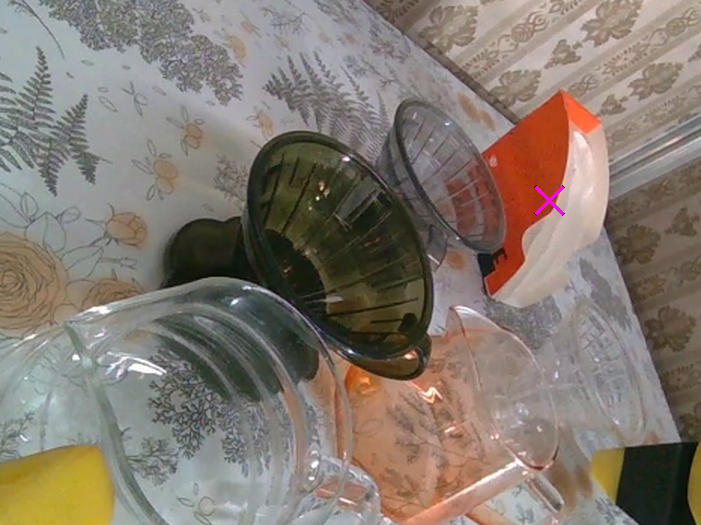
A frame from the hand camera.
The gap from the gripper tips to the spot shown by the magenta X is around 15.6 in.
